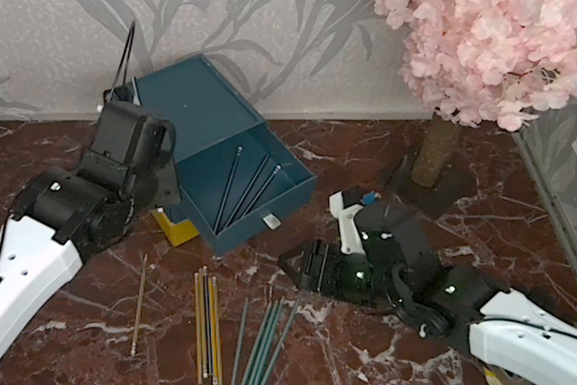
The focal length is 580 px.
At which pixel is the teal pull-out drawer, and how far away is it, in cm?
(237, 186), 92.5 cm
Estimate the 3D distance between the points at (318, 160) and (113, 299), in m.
0.486
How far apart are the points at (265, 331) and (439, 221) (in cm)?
39.8
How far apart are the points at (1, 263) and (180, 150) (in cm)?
43.1
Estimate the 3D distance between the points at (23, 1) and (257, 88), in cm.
48.7
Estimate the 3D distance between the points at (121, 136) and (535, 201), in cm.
89.7
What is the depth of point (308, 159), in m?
1.167
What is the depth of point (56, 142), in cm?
119.5
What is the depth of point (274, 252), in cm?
102.9
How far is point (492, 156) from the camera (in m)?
1.173
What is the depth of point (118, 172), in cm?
54.8
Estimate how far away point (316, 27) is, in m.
1.112
